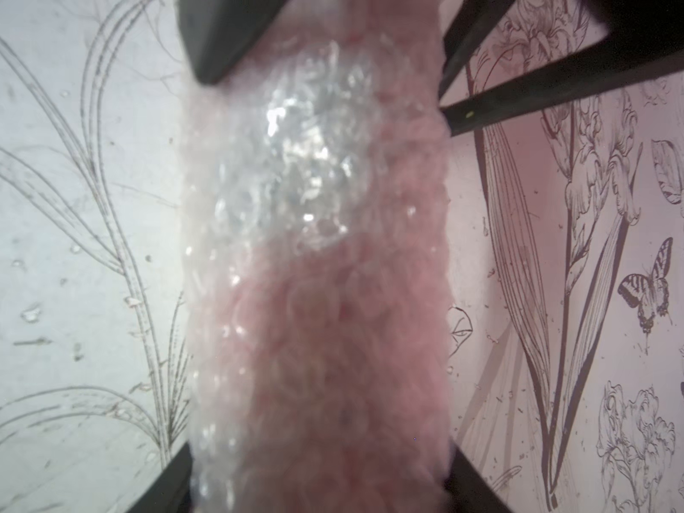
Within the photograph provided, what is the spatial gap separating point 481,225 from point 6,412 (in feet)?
0.63

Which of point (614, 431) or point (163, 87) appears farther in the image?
point (614, 431)

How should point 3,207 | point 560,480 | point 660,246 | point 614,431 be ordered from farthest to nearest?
point 660,246 > point 614,431 > point 560,480 > point 3,207

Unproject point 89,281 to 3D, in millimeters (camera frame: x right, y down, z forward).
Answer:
(-74, 7, 78)

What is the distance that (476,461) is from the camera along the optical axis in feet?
0.52

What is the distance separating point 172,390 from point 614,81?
0.14m

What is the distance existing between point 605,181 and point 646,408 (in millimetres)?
173

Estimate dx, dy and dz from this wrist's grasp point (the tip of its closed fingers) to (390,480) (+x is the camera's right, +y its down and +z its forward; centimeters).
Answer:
(1.7, -0.8, -3.7)

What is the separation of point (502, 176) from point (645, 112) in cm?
18.1

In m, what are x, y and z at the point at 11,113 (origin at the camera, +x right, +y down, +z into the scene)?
(-0.089, -0.036, 0.069)

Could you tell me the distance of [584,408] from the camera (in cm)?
20.6

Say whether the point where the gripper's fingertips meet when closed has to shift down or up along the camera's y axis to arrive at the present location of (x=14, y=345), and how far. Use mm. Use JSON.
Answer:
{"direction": "up", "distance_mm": 27}

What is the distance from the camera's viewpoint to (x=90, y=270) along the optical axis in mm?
79

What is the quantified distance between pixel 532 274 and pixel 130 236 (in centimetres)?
20.1

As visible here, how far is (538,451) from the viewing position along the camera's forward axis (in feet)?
0.60

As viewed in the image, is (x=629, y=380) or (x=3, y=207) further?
(x=629, y=380)

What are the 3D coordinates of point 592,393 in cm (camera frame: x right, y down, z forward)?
(16.8, 8.6, 21.1)

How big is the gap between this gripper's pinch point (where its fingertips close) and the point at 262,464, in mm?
45

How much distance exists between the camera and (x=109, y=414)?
81 mm

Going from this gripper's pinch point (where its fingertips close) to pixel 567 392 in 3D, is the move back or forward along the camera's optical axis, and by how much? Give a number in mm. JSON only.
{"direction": "forward", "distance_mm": 101}

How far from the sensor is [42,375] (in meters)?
0.07

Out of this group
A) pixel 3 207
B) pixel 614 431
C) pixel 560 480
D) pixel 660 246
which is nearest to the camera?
pixel 3 207

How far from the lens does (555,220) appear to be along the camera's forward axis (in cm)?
18.9

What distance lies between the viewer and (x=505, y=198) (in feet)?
0.55

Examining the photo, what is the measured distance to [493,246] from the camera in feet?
0.53

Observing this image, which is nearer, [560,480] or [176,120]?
[176,120]
